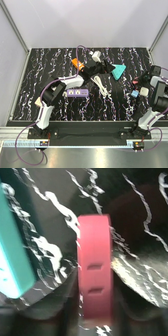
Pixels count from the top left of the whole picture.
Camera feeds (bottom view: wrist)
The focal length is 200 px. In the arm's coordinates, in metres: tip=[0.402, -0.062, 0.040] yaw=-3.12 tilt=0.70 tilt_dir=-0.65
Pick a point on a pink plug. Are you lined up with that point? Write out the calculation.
Pink plug: at (94, 264)
Spot straight below the gripper: (113, 255)
Gap right in the image ≈ 0.020 m, after correcting for the viewing angle (in raw pixels, the point is left of the landing spot)
Gap up in the image ≈ 0.028 m, after correcting for the viewing angle (in raw pixels, the point is below the landing spot)
Image right, in the arm's axes = (cos(yaw), sin(yaw)) = (cos(-3.12), sin(-3.12)) = (-1.000, -0.022)
Image up, in the arm's axes = (-sin(yaw), cos(yaw)) = (0.022, -1.000)
Move = gap right × image right + gap up × image up = 0.020 × (-1.000, -0.022) + 0.028 × (0.022, -1.000) = (-0.019, -0.028) m
New position = tip + move = (0.402, -0.062) + (-0.019, -0.028) = (0.383, -0.090) m
Distance to move = √((-0.019)² + (-0.028)²) = 0.034 m
Lined up (within 0.02 m)? 0.034 ≥ 0.02, so no
